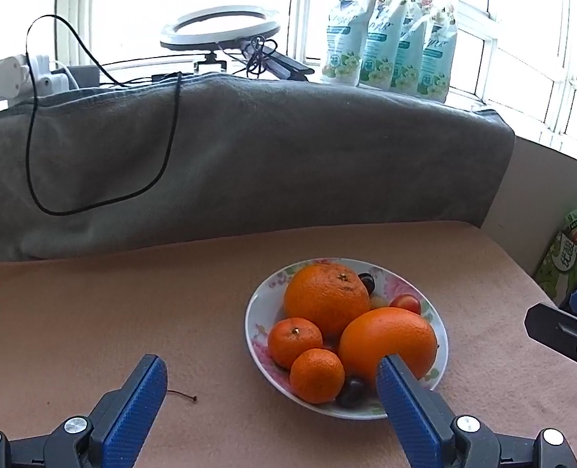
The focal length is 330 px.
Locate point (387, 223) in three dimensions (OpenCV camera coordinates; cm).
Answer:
(14.2, -1.7, 45.2)

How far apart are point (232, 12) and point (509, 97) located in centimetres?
144.0

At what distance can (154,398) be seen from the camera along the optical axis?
0.092 m

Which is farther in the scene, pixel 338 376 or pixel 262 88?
pixel 262 88

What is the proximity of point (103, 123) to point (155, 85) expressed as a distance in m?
0.066

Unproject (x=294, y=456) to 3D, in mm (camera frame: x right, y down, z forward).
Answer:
(6, 154, 187)

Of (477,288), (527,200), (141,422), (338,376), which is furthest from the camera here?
(527,200)

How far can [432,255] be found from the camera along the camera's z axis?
0.408 m

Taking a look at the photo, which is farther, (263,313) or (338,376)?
(263,313)

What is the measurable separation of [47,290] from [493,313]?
1.720 feet

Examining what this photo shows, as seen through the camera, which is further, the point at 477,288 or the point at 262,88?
the point at 477,288

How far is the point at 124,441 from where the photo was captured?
66 mm

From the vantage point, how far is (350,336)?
0.748ft

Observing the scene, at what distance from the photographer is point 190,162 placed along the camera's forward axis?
1.031 ft

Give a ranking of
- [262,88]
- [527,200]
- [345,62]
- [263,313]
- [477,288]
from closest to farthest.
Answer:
[263,313] < [262,88] < [477,288] < [345,62] < [527,200]

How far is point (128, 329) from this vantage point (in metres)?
0.268

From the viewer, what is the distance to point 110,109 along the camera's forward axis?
10.42 inches

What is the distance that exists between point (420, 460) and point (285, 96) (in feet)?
1.062

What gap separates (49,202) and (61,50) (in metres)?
0.803

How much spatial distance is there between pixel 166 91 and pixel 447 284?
1.263 feet

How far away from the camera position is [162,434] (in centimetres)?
19.1

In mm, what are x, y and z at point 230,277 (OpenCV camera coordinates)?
(-61, 46, 340)

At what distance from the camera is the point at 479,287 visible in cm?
37.0
